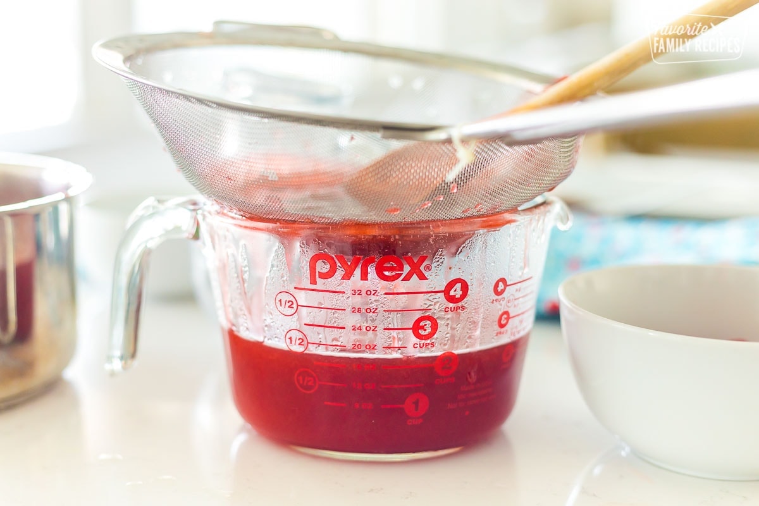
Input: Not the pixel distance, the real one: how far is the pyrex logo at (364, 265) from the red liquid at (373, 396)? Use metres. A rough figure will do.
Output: 0.05 metres.
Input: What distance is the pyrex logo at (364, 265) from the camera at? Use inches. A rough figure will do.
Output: 20 inches.
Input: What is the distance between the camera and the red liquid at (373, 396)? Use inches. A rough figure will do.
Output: 21 inches.
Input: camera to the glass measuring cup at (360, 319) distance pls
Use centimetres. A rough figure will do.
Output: 52 centimetres.
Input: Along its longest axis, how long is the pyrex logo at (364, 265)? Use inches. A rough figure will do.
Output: 2 inches.
